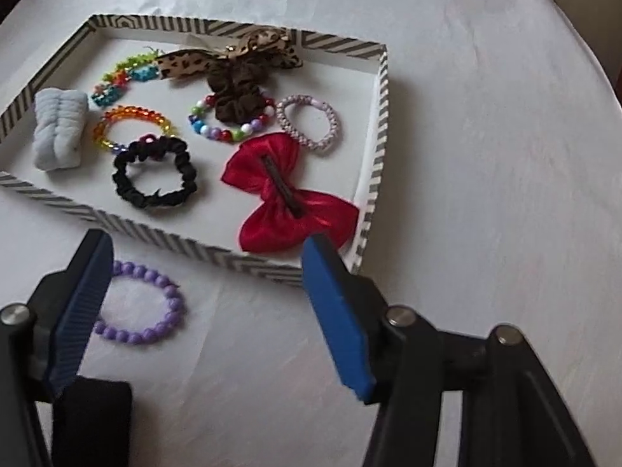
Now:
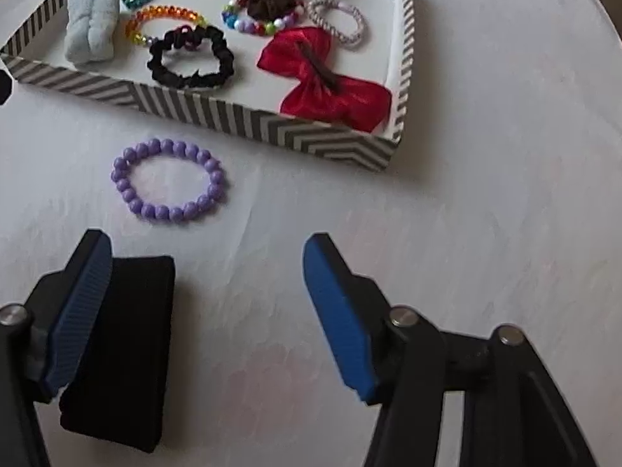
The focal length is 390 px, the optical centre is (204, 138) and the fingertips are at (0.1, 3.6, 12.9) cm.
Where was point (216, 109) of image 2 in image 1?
[173, 240]
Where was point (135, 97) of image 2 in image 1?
[97, 218]
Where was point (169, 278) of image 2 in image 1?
[127, 402]
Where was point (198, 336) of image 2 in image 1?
[155, 449]
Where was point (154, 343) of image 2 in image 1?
[112, 458]
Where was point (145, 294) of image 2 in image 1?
[105, 412]
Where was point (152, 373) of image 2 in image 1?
out of view
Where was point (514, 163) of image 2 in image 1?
[487, 272]
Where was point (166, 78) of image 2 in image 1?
[129, 195]
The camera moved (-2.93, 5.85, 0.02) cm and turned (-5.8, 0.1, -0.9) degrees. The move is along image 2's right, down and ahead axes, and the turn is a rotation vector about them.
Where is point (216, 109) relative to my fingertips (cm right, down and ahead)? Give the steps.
Match in image 1: (173, 240)
Lens distortion: small
Without the rotation = (173, 240) rotated by (5.8, -0.1, 0.9) degrees = (172, 198)
Disparity in y = 198 - 109 = 89 px
Pixels from centre = 198 - 138 = 60 px
Depth = (focal length * move down - pixels from centre * move ahead) / disparity = (390 * 5.85 - 60 * 0.02) / 89 = (2281.5 - 1.2) / 89 = 2280.3 / 89 = 25.6 cm
Right of the camera = (x - centre x) * depth / focal length = (216 - 204) * 25.6 / 390 = 0.8 cm
Down from the camera = (y - centre y) * depth / focal length = (109 - 138) * 25.6 / 390 = -1.9 cm
Offset = (right, down, depth) - fingertips = (0.8, -1.9, 25.6) - (0.1, 3.6, 12.9) = (0.7, -5.5, 12.7) cm
Between the fingers? no
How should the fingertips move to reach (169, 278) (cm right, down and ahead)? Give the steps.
Match in image 1: (127, 402)
Lens distortion: too large to triangulate
Depth ≈ 20.2 cm
Right of the camera ≈ -1.9 cm
Down from the camera ≈ 7.6 cm
Offset = (right, down, depth) - fingertips = (-1.9, 7.6, 20.2) - (0.1, 3.6, 12.9) = (-2.0, 4.0, 7.3) cm
Between the fingers? no
